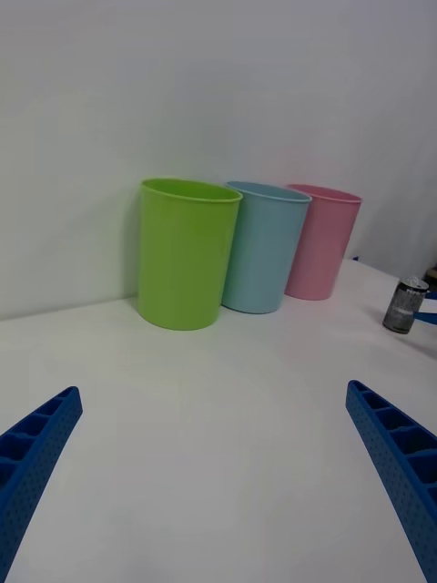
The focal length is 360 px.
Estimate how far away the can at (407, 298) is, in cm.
65.9
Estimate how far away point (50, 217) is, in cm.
51.3
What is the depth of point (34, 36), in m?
0.418
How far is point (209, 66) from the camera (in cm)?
54.8
